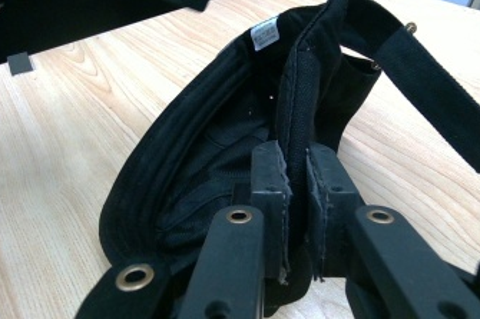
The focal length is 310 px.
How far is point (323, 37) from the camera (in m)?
0.122
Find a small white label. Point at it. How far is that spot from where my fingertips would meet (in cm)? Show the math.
Where the fingertips would meet: at (287, 165), depth ≈ 11.2 cm
Small white label: at (265, 35), depth ≈ 22.3 cm
Ahead = object depth − fingertip depth = 22.3 − 11.2 = 11.1 cm
Right of the fingertips ≈ -0.7 cm
Down from the fingertips ≈ -8.7 cm
Straight-line distance = √(ahead² + right² + down²) = √(11.1² + (-0.7)² + (-8.7)²) = 14.1 cm
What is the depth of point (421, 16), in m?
0.425
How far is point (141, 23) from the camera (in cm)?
42.4
